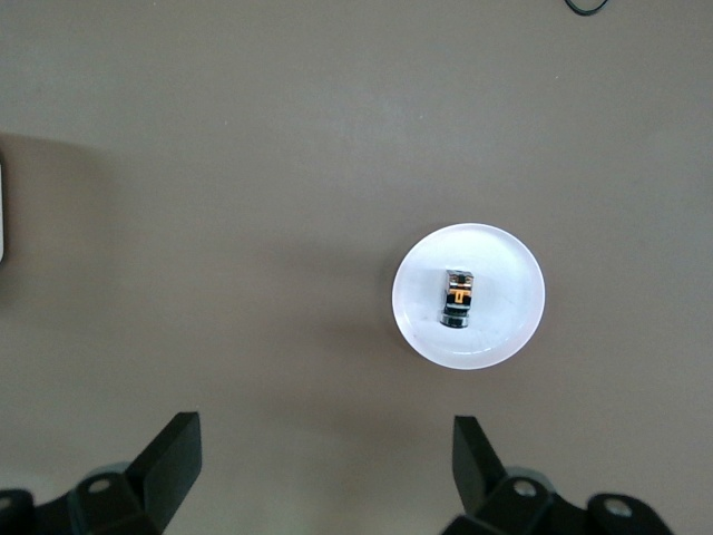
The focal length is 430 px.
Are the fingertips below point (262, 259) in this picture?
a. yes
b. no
a. yes
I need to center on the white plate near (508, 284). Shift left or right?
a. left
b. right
b. right
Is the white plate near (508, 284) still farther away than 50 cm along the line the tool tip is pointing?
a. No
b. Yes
a. No
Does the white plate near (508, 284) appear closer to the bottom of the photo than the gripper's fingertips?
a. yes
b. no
b. no
